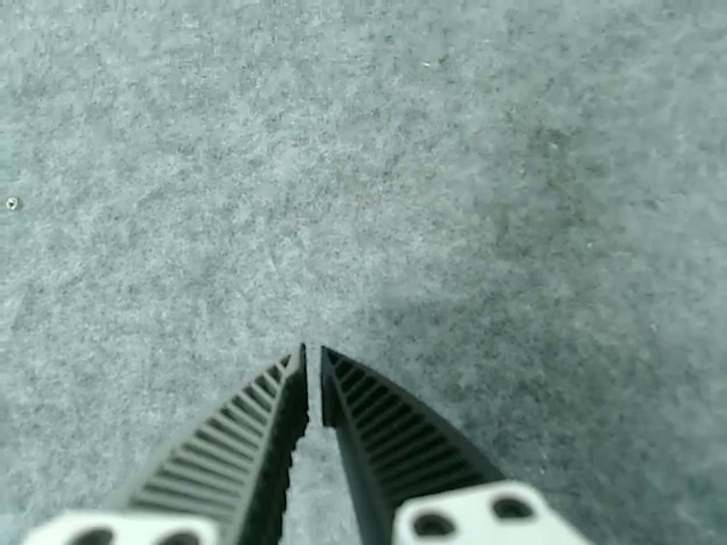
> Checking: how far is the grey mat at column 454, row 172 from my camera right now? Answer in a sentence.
Looking through the camera, the grey mat at column 454, row 172 is about 7.2 in away.
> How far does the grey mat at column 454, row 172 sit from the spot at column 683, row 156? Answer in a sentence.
The Euclidean distance from the spot at column 683, row 156 to the grey mat at column 454, row 172 measures 3.0 in.
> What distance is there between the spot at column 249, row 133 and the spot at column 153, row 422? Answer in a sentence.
A straight line from the spot at column 249, row 133 to the spot at column 153, row 422 would be 4.4 in long.
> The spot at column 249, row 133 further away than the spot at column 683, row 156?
Yes.
